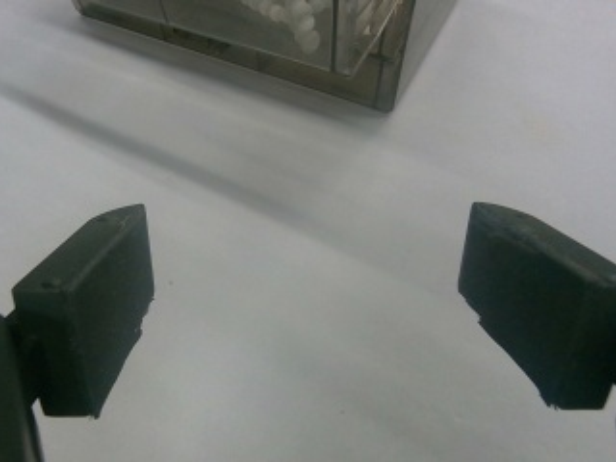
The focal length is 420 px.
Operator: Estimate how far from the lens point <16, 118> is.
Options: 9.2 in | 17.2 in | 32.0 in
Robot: 9.2 in
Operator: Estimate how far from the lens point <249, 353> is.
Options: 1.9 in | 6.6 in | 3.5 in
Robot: 6.6 in
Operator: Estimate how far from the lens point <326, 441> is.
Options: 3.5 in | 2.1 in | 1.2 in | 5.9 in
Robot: 5.9 in
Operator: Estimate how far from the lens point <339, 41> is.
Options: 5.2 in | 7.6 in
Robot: 5.2 in
